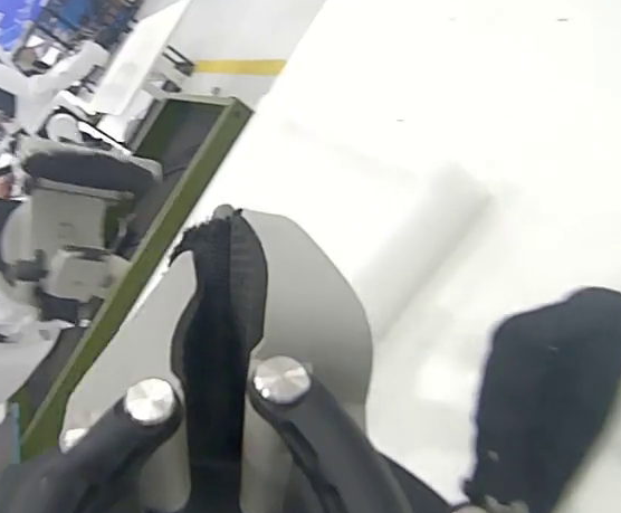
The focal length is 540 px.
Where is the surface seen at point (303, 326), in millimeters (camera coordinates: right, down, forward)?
(-1, 13, 99)

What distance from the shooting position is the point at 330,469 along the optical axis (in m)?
0.07

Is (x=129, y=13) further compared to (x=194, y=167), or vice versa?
(x=129, y=13)

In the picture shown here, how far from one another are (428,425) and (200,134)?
2.293 feet

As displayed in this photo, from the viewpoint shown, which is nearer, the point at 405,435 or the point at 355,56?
the point at 405,435

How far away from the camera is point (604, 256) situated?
288mm

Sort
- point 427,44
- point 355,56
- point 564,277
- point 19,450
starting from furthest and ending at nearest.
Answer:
point 19,450, point 355,56, point 427,44, point 564,277

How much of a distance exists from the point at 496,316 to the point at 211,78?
317.7cm

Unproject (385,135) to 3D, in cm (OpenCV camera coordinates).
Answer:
(6.2, -9.9, 45.6)

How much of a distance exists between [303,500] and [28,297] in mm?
249

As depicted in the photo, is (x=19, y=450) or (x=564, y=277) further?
(x=19, y=450)

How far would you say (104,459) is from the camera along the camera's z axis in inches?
2.93

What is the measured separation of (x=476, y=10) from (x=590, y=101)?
0.16m

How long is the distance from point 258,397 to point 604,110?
1.036 ft

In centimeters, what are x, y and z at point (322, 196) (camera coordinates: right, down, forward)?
(1.0, -5.1, 46.2)

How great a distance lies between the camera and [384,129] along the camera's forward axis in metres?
0.46

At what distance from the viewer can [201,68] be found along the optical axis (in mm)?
3443

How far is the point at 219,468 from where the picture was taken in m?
0.11

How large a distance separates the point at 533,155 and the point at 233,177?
13.28 inches

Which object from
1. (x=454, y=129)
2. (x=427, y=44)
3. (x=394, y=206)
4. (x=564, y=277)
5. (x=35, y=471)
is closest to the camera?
(x=35, y=471)

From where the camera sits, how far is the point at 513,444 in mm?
257

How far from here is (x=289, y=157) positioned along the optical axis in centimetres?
53.1

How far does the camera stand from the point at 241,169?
59.3cm
